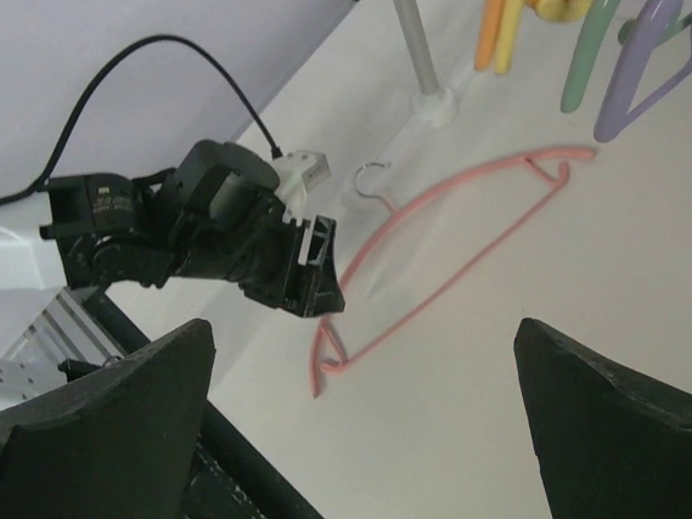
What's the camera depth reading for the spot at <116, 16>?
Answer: The depth is 71.6 cm.
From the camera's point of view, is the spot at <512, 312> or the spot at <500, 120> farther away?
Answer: It's the spot at <500, 120>.
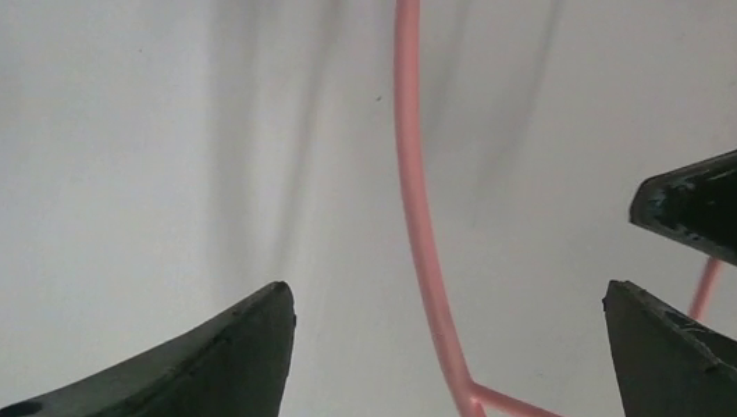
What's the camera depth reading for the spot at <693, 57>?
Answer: The depth is 28.0 cm.
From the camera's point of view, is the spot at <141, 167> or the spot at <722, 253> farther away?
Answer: It's the spot at <141, 167>.
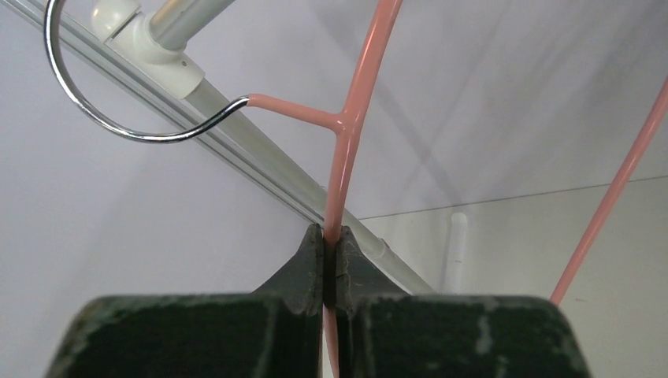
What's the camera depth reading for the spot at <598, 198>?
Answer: The depth is 50.4 cm.
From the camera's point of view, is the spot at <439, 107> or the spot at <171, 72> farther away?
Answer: It's the spot at <439, 107>.
